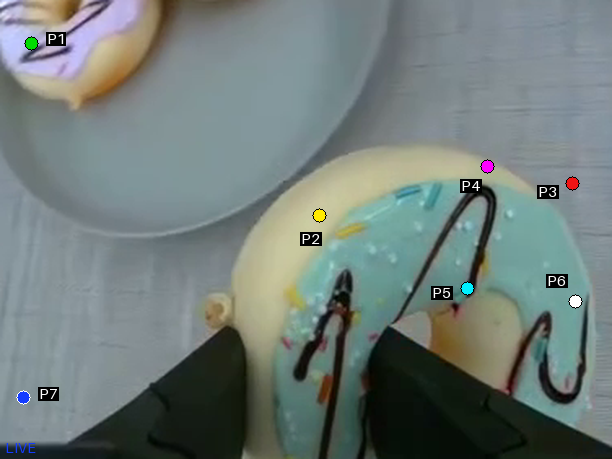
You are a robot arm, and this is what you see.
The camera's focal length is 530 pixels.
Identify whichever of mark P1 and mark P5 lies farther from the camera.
Mark P1
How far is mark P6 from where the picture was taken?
10.6 centimetres
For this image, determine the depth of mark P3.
19.4 centimetres
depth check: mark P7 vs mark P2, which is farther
Mark P7
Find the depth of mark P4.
9.9 centimetres
